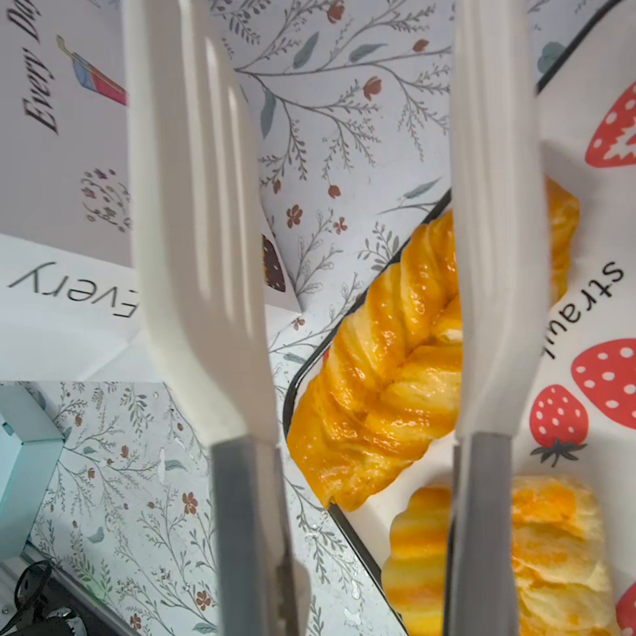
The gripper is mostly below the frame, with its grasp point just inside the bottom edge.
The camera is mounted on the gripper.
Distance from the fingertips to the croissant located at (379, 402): 189 mm.
